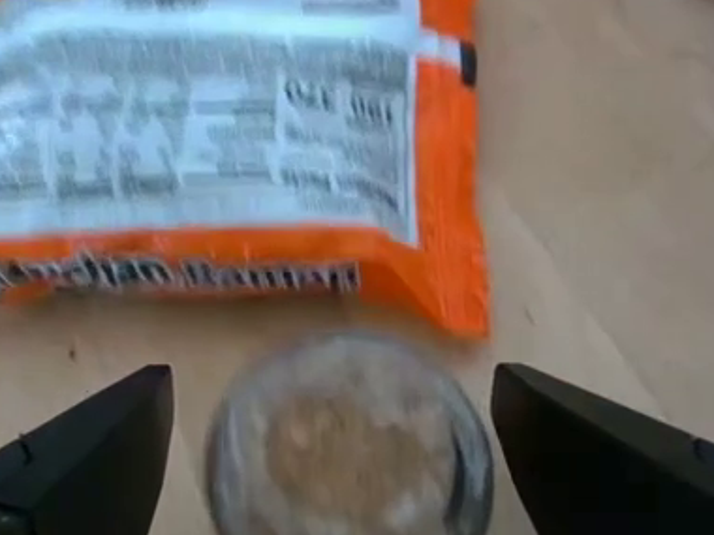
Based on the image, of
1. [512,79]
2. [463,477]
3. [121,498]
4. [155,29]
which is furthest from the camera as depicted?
[512,79]

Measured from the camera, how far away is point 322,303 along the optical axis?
14.5 cm

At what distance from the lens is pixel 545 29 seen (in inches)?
6.83

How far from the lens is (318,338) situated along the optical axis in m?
0.142

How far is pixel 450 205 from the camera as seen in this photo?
13.8 centimetres

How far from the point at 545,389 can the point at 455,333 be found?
0.034m

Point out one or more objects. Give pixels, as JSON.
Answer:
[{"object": "small jar", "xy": [348, 462]}]

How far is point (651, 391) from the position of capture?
0.129 meters

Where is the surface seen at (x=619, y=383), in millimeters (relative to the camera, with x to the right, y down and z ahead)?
(52, 24, 130)

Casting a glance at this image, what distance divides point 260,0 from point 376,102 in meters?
0.040

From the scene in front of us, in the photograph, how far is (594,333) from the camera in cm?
13.5

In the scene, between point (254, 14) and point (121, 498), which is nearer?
point (121, 498)

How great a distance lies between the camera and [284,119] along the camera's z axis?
0.443 ft

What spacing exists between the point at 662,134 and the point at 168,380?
0.417ft

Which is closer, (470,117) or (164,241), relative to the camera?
(164,241)

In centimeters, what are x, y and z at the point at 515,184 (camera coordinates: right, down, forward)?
(3.7, -2.0, 15.3)

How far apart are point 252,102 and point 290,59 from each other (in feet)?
0.051

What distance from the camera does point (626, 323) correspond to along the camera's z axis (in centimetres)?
13.5
